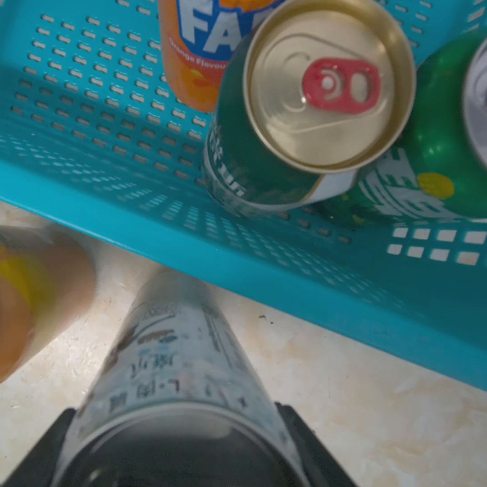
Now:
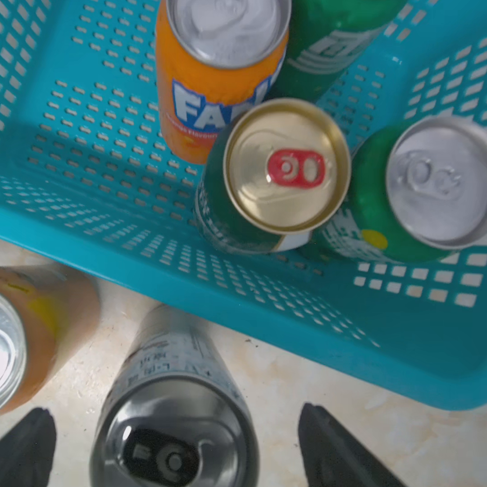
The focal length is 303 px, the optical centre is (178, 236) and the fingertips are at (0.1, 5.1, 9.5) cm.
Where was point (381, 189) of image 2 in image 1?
[454, 114]
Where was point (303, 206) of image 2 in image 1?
[349, 137]
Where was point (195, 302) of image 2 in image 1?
[204, 265]
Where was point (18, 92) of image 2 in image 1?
out of view
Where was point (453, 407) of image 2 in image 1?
out of view
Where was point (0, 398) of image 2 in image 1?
out of view
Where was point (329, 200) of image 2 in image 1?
[384, 128]
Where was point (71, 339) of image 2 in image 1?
[59, 312]
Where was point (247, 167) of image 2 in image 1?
[275, 86]
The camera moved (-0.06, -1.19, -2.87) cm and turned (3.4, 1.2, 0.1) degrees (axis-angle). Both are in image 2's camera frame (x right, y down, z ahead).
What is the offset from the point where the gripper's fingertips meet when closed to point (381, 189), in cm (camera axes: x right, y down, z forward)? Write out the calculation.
Match in image 1: (454, 114)
Lens distortion: small
Without the rotation = (454, 114) rotated by (-3.4, -1.2, -0.1) degrees = (437, 136)
Disparity in x = 437 - 381 = 56 px
Pixels from centre = 437 - 178 = 259 px
Depth = (focal length * move right - pixels from centre * move ahead) / disparity = (303 * (-0.06) - 259 * (-2.87)) / 56 = (-18.18 - (-743.33)) / 56 = 725.15 / 56 = 12.9 cm
Right of the camera = (x - centre x) * depth / focal length = (381 - 178) * 12.9 / 303 = 8.6 cm
Down from the camera = (y - centre y) * depth / focal length = (189 - 236) * 12.9 / 303 = -2.0 cm
Offset = (right, down, depth) - fingertips = (8.6, -2.0, 12.9) - (0.1, 5.1, 9.5) = (8.5, -7.1, 3.4) cm
If I closed now, would that point be between the fingertips? no
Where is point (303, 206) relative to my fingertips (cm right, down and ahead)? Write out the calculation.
Match in image 1: (349, 137)
Lens distortion: small
Without the rotation = (349, 137) rotated by (-3.4, -1.2, -0.1) degrees = (338, 157)
Disparity in y = 157 - 206 = -49 px
Pixels from centre = 157 - 236 = -79 px
Depth = (focal length * move down - pixels from centre * move ahead) / disparity = (303 * (-1.19) - (-79) * (-2.87)) / (-49) = (-360.57 - 226.73) / (-49) = -587.3 / (-49) = 12.0 cm
Right of the camera = (x - centre x) * depth / focal length = (303 - 178) * 12.0 / 303 = 5.0 cm
Down from the camera = (y - centre y) * depth / focal length = (206 - 236) * 12.0 / 303 = -1.2 cm
Offset = (right, down, depth) - fingertips = (5.0, -1.2, 12.0) - (0.1, 5.1, 9.5) = (4.9, -6.3, 2.5) cm
If I closed now, would that point be between the fingertips? no
